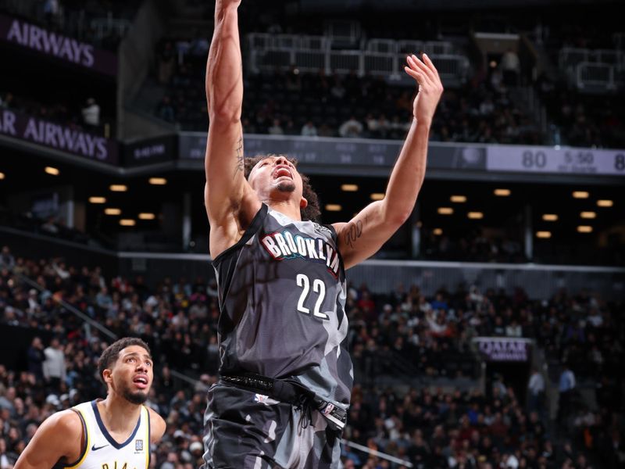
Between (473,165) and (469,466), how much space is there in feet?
47.3

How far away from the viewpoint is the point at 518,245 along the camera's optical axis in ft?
119

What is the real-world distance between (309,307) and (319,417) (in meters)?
0.48

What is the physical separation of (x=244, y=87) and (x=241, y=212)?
95.9 feet

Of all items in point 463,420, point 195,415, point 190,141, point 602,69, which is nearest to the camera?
point 195,415

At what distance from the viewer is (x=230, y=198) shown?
4512 mm

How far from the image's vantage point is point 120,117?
34.2 meters

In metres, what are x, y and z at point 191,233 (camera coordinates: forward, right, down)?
(37.03, -4.36, -0.04)

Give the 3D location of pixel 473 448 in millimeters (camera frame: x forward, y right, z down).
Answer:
(21422, 3373, 4467)

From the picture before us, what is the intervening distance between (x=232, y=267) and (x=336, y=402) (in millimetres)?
751

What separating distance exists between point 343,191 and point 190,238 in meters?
5.47

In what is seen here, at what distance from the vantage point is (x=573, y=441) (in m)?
25.0

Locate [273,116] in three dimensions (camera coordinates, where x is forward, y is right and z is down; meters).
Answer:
(32.66, -1.26, -3.75)

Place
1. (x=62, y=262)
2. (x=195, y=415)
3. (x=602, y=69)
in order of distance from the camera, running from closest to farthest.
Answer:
(x=195, y=415)
(x=62, y=262)
(x=602, y=69)

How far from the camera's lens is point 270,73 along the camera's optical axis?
35312 millimetres

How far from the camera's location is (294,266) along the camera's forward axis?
458 centimetres

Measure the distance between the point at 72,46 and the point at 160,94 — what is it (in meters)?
4.30

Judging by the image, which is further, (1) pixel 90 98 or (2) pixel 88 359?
(1) pixel 90 98

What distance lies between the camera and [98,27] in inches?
1380

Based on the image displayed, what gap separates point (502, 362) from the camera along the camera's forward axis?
31.0 m

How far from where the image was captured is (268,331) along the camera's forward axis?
4.43 m

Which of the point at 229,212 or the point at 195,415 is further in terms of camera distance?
the point at 195,415
